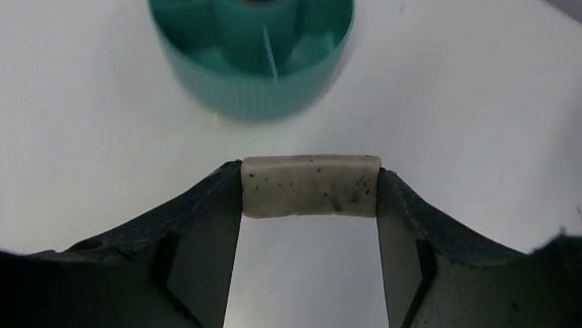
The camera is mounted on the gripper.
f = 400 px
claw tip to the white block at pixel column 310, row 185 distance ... 0.7 centimeters
